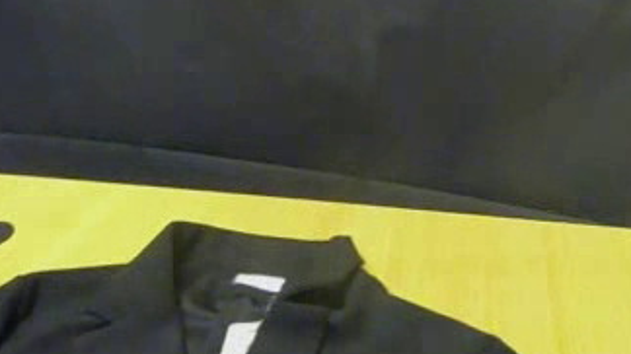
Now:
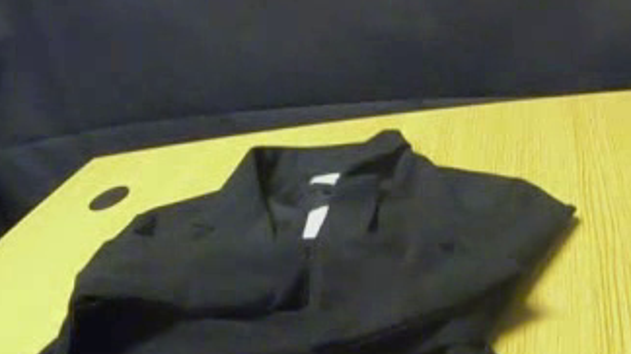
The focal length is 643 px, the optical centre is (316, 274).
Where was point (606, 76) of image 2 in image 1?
[574, 192]
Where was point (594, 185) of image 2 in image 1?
[566, 339]
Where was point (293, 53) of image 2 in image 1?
[229, 97]
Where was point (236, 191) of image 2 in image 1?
[144, 276]
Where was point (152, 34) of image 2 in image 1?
[78, 41]
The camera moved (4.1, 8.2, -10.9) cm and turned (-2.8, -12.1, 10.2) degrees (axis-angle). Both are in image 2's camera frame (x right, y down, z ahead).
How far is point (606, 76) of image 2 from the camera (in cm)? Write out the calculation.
Match in image 1: (574, 192)
Lens distortion: too large to triangulate
Depth by eye ≈ 71.7 cm
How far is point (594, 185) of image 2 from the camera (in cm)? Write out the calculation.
Match in image 1: (566, 339)
Lens distortion: too large to triangulate
Depth by eye ≈ 49.7 cm
